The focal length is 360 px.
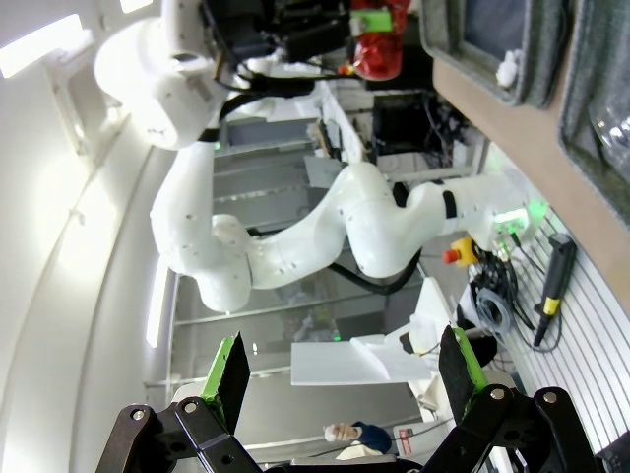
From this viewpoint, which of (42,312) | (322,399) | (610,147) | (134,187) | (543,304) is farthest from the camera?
(134,187)

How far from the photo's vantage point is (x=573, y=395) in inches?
21.93

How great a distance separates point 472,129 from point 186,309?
277.5cm

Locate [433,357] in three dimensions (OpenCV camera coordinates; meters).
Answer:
(0.349, 0.317, 0.974)

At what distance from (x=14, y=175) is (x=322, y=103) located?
202.9cm

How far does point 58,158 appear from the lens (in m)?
1.79

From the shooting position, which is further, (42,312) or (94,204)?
(94,204)

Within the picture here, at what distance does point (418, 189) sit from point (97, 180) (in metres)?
2.38

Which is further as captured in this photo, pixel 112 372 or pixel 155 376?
pixel 155 376

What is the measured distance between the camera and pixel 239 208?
4.03 m

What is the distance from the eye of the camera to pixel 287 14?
29.3 centimetres

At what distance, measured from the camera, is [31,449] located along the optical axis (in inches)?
46.04

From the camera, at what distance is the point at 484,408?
0.09m

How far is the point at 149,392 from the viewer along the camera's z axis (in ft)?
8.36

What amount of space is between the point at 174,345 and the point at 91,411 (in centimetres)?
116.3

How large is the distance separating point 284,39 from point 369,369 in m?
0.84

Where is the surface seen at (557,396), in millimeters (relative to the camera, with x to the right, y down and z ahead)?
(72, 44, 83)

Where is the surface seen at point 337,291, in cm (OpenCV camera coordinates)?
(22.5, 40.2, 331.0)

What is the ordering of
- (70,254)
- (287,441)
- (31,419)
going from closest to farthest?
1. (31,419)
2. (70,254)
3. (287,441)

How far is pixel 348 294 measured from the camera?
328.5cm

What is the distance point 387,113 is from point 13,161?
2458 millimetres

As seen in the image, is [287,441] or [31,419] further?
[287,441]

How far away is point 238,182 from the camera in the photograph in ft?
14.37
